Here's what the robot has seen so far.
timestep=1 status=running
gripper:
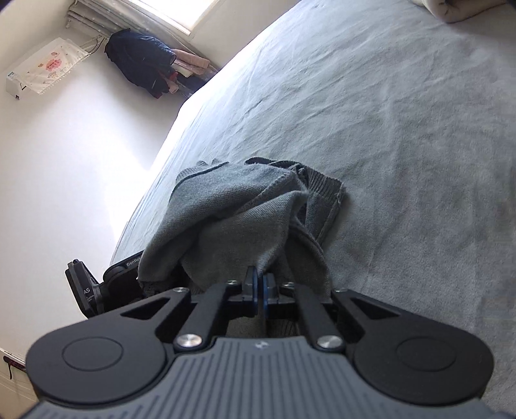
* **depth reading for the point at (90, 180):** 1.52 m
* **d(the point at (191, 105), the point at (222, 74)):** 0.34 m
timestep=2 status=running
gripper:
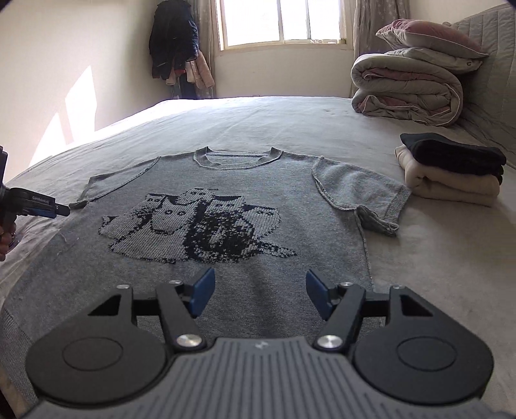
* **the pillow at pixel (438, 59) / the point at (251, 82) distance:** 1.99 m
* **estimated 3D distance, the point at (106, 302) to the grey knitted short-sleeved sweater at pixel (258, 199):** 0.26 m
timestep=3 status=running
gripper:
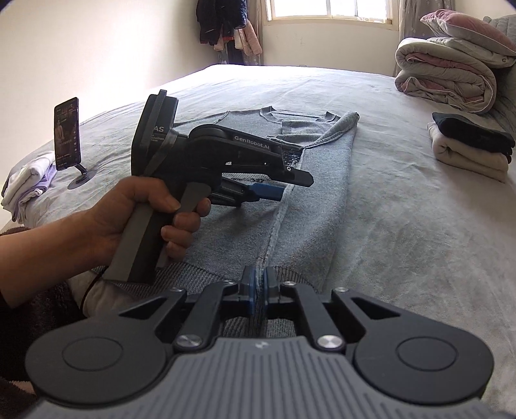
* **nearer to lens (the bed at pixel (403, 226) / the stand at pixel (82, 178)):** the bed
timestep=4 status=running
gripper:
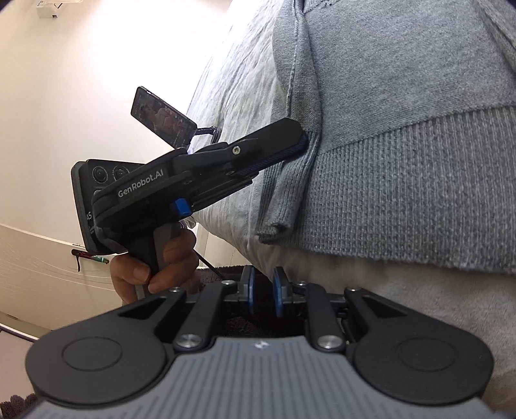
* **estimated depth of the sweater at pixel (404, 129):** 0.10 m
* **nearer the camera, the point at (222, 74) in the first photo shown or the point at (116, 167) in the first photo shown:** the point at (222, 74) in the first photo shown
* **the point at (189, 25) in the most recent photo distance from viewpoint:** 1.49 m
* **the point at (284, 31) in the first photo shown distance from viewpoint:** 0.68 m
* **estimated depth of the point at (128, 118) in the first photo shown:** 1.91 m
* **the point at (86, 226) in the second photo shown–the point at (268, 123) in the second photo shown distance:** 0.61 m
